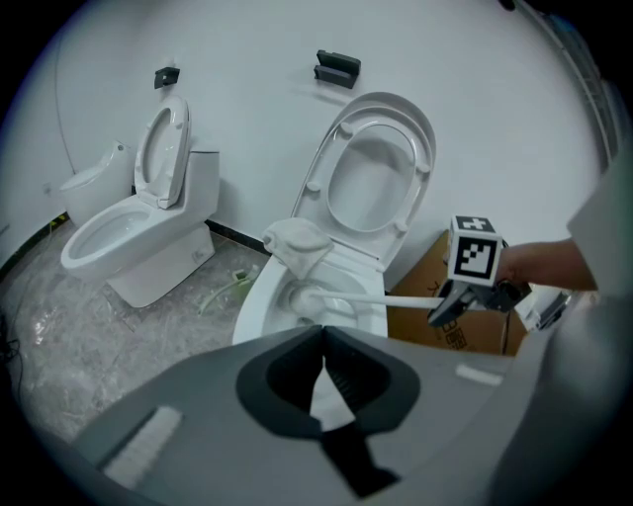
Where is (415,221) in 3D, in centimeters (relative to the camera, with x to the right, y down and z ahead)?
(49.6, -15.9, 68.6)

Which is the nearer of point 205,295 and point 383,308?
point 383,308

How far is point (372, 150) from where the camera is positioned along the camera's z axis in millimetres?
406

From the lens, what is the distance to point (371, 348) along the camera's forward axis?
0.224 ft

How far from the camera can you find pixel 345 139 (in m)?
0.353

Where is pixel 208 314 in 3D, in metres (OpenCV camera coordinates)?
(-0.513, 0.288, 0.569)

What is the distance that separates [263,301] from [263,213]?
645 millimetres

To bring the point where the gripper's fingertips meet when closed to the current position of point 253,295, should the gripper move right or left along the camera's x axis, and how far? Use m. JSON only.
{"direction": "left", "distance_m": 0.150}

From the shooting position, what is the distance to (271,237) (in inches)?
15.17

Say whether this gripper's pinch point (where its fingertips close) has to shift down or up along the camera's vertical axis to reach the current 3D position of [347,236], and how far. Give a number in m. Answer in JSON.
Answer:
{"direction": "up", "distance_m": 0.106}

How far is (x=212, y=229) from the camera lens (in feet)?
3.092

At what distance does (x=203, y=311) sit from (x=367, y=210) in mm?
825

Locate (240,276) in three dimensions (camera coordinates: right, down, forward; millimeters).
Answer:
(-383, 116, 677)

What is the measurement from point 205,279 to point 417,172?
1.036 m

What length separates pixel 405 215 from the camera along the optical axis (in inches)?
16.85

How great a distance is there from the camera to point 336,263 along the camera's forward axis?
471mm

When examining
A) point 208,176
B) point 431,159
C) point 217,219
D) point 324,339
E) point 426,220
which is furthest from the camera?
point 217,219

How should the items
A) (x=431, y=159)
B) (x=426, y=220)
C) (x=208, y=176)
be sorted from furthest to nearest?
(x=426, y=220) → (x=208, y=176) → (x=431, y=159)

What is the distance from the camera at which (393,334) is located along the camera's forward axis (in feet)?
2.434

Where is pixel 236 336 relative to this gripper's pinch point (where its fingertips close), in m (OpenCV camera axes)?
(-0.154, 0.096, 0.115)

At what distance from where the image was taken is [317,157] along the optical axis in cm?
38.9

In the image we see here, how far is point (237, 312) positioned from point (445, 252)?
1044mm

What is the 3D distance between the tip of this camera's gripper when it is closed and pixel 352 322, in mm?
405

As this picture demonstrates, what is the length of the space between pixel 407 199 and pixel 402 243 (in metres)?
0.143

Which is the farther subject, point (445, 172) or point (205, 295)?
point (205, 295)

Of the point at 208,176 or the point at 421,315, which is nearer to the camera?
the point at 208,176

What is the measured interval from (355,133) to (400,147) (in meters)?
0.167
